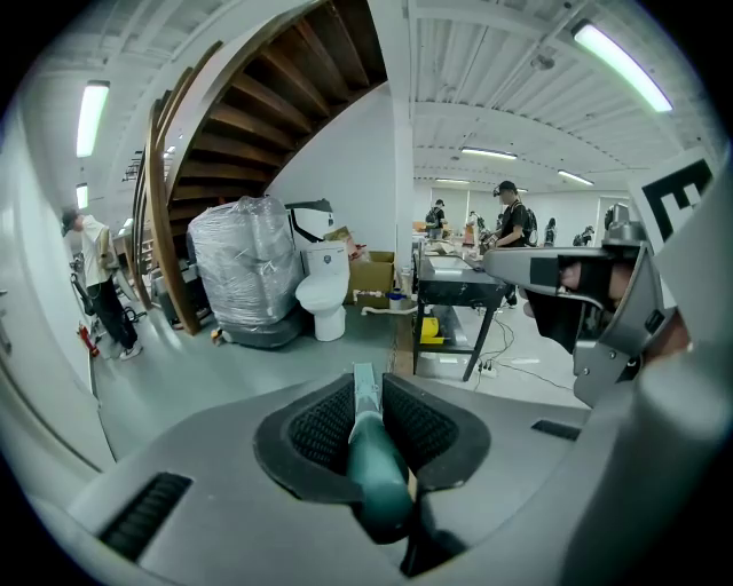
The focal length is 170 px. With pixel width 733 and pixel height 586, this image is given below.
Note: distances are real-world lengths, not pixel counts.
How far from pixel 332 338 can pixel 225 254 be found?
3.410ft

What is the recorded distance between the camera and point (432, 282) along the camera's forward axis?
3.230 feet

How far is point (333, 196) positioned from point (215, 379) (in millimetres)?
2299

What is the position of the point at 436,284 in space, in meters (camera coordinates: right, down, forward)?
(0.420, -0.054, 0.984)

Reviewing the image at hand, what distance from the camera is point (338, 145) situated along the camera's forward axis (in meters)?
1.774

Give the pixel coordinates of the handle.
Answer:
(375, 451)

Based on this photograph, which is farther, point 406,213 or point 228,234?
point 406,213

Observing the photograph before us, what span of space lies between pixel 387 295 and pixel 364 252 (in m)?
0.643

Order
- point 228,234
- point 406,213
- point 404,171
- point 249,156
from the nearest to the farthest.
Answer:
point 228,234
point 249,156
point 404,171
point 406,213

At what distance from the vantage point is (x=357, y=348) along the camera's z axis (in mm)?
1366

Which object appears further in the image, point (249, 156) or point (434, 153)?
point (434, 153)

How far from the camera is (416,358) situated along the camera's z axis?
4.097ft

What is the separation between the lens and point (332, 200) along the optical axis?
2053mm

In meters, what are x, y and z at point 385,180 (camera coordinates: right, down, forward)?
(0.237, -1.390, 1.896)

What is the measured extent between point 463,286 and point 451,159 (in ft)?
17.651

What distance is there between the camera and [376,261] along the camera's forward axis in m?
2.248

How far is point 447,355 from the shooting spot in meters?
1.545

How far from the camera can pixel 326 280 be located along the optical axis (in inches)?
54.57
